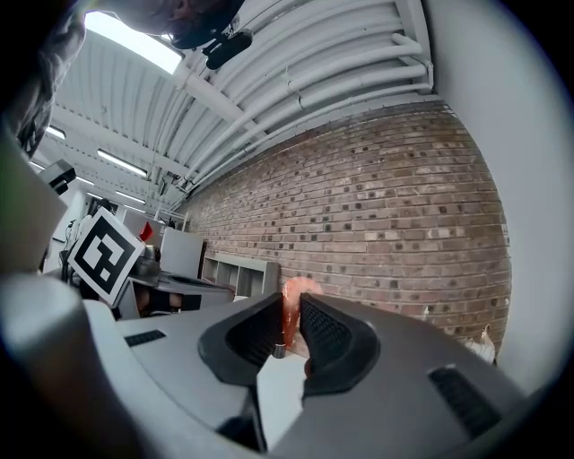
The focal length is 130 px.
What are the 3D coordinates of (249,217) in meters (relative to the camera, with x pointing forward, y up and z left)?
(1.234, 0.089, 0.380)

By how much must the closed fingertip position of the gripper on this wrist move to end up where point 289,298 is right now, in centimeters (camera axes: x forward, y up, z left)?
(0.1, -0.8, -0.6)

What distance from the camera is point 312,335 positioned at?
89 mm

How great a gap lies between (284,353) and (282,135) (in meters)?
1.825

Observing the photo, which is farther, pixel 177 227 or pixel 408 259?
pixel 177 227

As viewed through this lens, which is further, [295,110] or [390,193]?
[295,110]

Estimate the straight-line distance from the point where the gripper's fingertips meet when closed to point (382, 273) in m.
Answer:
0.665

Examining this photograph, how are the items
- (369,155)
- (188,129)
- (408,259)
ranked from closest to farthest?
(408,259) < (369,155) < (188,129)

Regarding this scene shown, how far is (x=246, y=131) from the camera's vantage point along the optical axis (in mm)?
1320

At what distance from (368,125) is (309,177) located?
2.031 ft

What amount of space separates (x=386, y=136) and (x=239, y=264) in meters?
1.350

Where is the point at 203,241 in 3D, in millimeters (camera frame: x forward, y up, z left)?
(1558, -188, 1118)

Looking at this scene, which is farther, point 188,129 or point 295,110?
point 188,129

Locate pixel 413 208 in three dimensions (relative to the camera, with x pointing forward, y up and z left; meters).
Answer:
(0.545, 0.094, -0.623)

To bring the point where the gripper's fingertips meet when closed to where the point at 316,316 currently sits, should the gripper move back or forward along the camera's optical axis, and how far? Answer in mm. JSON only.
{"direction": "back", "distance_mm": 18}

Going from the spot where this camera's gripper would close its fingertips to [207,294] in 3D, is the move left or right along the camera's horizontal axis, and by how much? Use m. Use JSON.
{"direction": "left", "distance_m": 0.094}

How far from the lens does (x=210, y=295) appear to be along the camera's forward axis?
143mm

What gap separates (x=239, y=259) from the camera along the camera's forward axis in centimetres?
93.4

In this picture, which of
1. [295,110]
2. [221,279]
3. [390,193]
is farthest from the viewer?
[221,279]

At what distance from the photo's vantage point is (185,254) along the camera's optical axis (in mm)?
1362

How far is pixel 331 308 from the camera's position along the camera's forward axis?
0.082m

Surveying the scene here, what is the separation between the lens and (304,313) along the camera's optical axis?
102 millimetres

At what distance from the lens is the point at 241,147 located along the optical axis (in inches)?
54.59

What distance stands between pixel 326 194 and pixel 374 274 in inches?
21.42

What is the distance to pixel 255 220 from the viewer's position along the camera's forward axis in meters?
1.176

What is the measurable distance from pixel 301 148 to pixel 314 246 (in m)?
0.867

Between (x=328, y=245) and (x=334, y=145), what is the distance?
2.446ft
